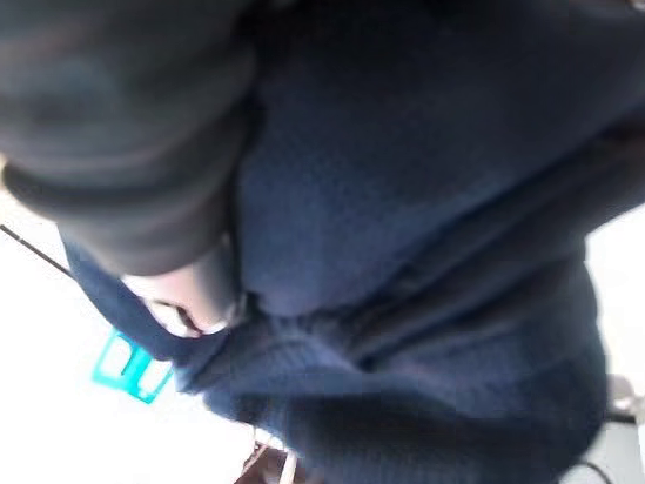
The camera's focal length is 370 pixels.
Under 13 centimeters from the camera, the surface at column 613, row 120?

yes

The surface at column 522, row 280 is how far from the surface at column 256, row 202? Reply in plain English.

Estimated: 5 centimeters.

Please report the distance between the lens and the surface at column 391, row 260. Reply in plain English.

Its depth is about 8 centimeters.

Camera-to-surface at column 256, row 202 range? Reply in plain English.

Estimated at 7 centimeters.

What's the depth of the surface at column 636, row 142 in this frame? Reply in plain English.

Maybe 7 centimeters.

